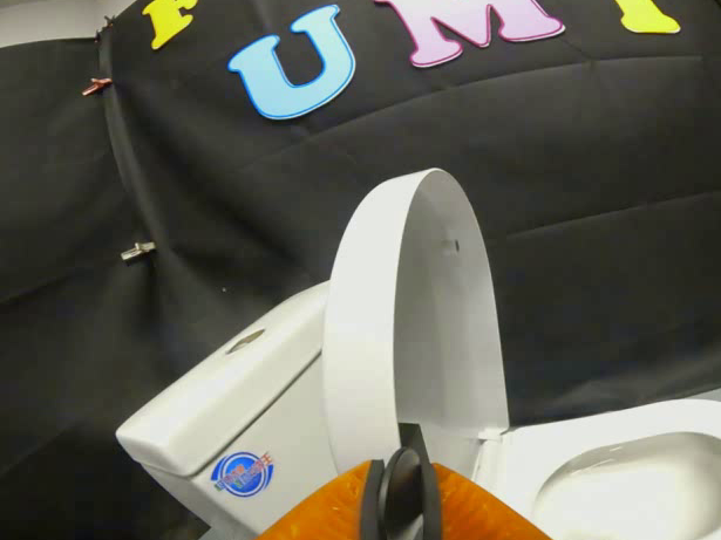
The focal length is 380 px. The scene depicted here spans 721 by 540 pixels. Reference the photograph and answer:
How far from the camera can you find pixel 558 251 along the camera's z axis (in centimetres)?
73.9

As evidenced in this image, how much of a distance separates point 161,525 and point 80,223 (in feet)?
3.724

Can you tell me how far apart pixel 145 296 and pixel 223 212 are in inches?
16.56

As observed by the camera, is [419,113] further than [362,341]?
Yes

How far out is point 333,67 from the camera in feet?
2.538

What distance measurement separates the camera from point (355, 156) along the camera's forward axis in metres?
0.826

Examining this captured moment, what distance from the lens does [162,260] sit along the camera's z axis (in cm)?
112.7

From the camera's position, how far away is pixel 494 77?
66.8 centimetres

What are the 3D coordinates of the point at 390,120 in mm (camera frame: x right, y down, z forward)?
(57, -374, 772)

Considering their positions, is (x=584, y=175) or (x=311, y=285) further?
(x=311, y=285)

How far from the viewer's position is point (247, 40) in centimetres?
82.0

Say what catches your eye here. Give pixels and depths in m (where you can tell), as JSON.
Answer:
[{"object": "wall", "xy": [641, 226], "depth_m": 0.651}, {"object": "open bowl", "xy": [641, 492]}]

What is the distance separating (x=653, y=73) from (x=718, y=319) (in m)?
0.685

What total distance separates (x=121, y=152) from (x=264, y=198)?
65.2cm

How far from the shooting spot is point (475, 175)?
0.751 meters

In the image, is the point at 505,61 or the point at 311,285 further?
the point at 311,285

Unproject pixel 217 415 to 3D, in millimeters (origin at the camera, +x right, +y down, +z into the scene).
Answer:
(-101, 110, 234)

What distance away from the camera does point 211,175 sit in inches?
38.38
